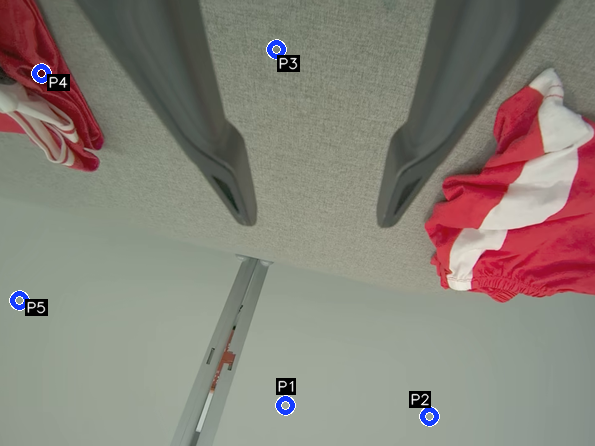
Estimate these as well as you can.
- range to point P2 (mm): 592
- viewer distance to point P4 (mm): 237
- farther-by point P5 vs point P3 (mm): 571
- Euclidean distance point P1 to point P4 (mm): 646
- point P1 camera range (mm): 621
